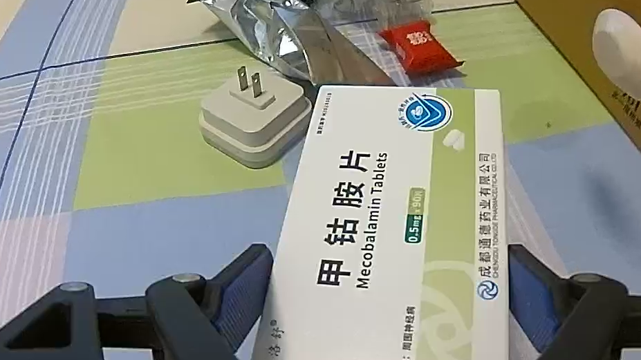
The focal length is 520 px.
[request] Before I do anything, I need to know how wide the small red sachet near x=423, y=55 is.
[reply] 3.3 cm.
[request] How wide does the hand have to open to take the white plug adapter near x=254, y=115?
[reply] 6.5 cm.
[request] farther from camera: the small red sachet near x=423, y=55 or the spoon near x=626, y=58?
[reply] The small red sachet.
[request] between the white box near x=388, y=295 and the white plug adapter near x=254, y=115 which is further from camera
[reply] The white plug adapter.
